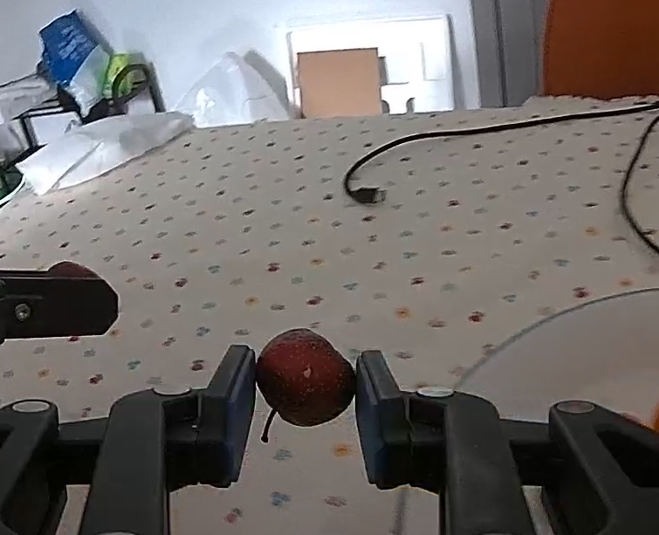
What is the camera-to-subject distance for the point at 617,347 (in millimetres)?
240

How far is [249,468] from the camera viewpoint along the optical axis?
0.856ft

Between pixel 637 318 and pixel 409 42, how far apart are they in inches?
61.74

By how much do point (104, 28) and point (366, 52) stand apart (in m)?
0.868

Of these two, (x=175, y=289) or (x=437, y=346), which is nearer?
(x=437, y=346)

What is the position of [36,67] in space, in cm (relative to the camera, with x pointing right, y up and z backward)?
(-103.1, 68.6, -204.4)

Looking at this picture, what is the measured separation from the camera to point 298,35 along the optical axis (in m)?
1.754

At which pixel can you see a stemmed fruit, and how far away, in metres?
(305, 387), 0.126 metres

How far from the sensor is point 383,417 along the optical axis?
0.101 m

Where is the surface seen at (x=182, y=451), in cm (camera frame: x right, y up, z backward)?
(-2.2, -2.8, -9.4)

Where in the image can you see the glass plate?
(580, 329)

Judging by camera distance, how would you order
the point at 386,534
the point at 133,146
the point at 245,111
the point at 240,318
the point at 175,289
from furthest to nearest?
1. the point at 245,111
2. the point at 133,146
3. the point at 175,289
4. the point at 240,318
5. the point at 386,534

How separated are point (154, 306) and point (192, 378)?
0.074 metres

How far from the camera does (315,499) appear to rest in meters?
0.243

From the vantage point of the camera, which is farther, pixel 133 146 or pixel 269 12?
pixel 269 12

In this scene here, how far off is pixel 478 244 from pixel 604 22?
1.310 feet

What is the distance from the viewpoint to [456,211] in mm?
405

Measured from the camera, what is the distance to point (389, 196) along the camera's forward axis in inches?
17.14

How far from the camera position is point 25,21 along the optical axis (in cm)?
194.6
